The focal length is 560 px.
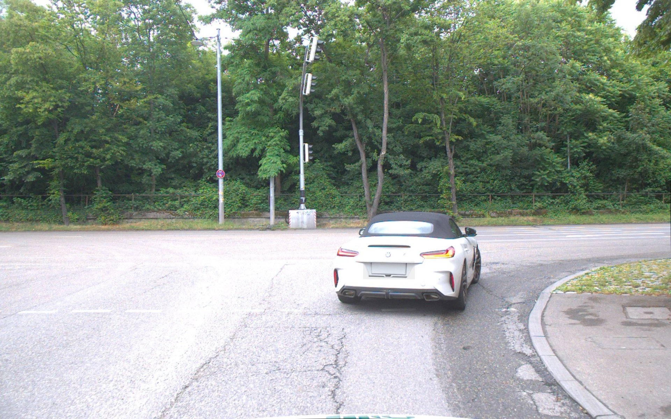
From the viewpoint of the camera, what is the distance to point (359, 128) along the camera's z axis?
3363 centimetres

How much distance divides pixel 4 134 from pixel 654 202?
36.8 meters

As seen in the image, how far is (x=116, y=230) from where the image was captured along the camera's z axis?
29.0 meters

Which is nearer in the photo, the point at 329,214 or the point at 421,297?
the point at 421,297

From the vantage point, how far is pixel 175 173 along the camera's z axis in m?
34.7

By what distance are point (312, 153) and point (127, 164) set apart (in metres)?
12.0

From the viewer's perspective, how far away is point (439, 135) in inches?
1234

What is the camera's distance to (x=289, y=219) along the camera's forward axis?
3131 cm

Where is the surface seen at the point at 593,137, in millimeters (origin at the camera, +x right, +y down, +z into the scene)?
(14176, -3675, 31642)

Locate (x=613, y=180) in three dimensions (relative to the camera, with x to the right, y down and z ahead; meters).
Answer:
(16.45, -1.49, 34.04)

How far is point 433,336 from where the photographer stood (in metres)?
6.54

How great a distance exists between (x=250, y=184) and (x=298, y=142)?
14.3 ft

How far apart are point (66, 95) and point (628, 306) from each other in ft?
86.7

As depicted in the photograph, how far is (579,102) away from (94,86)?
26.8 meters

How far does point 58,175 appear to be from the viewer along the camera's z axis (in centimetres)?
3032

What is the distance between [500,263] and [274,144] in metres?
19.4

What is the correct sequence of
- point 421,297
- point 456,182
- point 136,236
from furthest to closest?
point 456,182 → point 136,236 → point 421,297

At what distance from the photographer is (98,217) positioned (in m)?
30.2

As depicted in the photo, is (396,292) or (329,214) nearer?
(396,292)

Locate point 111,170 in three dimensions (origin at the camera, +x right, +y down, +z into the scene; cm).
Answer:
(-1316, -195, 3237)

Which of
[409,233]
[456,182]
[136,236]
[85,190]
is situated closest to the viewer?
[409,233]

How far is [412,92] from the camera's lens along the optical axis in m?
31.6

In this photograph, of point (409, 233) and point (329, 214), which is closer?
point (409, 233)
